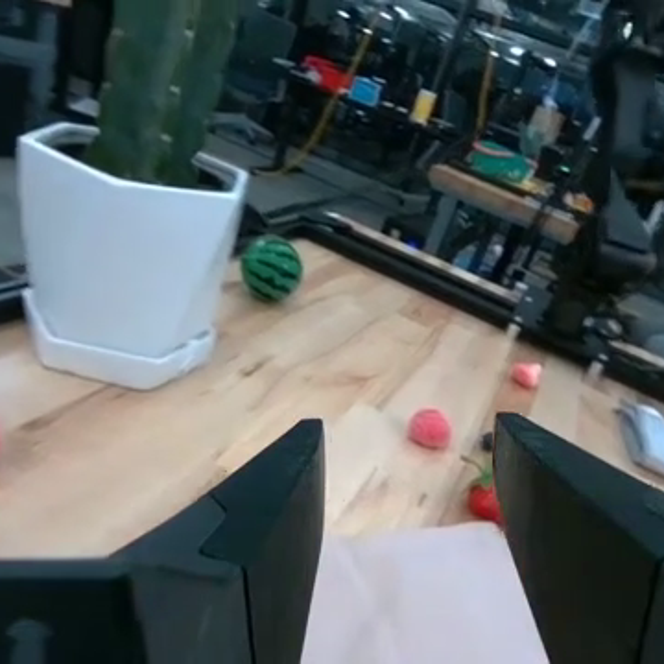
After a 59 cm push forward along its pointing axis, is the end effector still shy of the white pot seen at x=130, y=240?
No.
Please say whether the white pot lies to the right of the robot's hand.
No.
